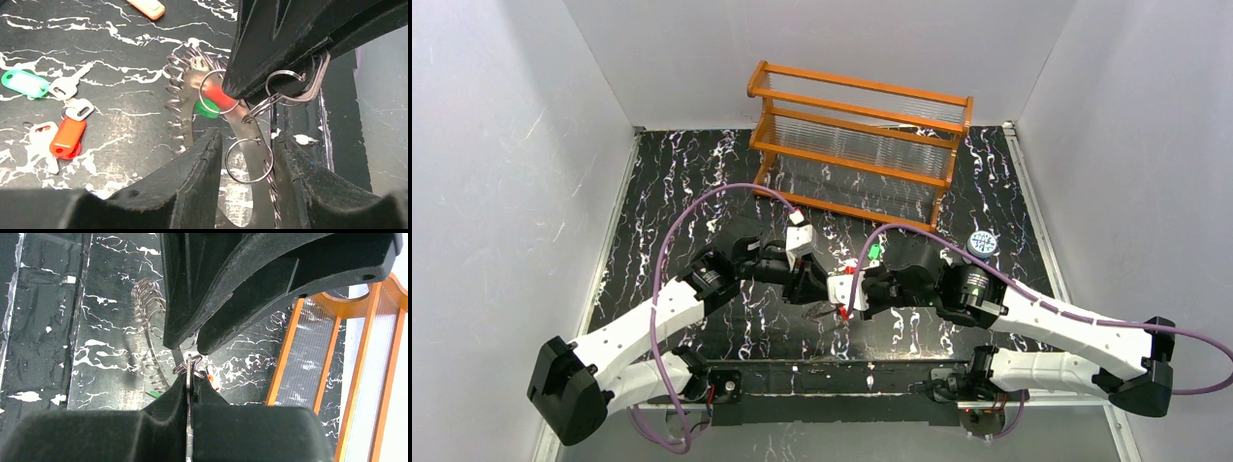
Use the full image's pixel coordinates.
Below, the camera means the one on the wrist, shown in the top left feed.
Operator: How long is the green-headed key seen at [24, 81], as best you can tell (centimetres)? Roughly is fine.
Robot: 5
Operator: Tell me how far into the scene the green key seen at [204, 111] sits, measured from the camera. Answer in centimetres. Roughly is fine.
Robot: 37
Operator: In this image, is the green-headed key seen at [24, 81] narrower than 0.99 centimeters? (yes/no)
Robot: no
